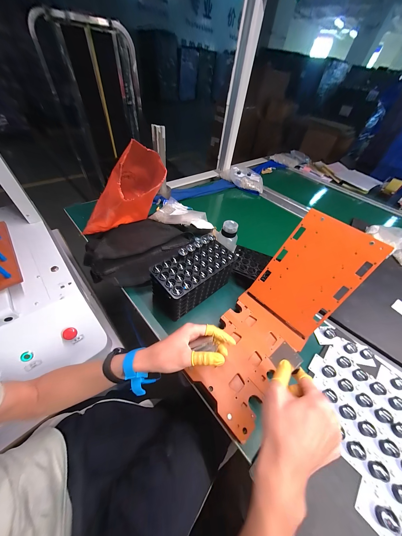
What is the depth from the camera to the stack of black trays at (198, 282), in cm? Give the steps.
Opposite edges: (157, 307), (233, 251)
True span across the line of sight ≈ 23.7 cm
Span in pixels = sqrt((233 - 157)^2 + (307 - 251)^2) = 94 px
Focal length ≈ 180 px
Depth = focal length * true span / span in pixels = 180 * 23.7 / 94 = 45.4 cm
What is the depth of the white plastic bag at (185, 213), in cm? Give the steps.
Opposite edges: (149, 216), (213, 226)
True span across the line of sight ≈ 24.3 cm
Span in pixels = sqrt((213 - 149)^2 + (226 - 216)^2) = 65 px
Depth = focal length * true span / span in pixels = 180 * 24.3 / 65 = 67.3 cm
